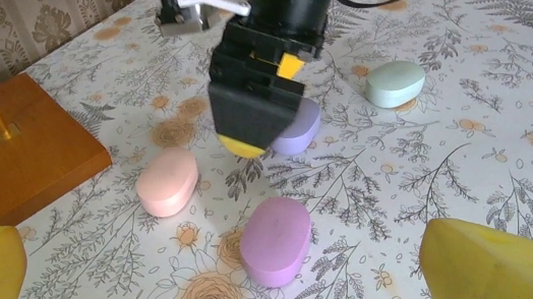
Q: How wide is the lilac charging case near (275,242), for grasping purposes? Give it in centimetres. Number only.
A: 4.2
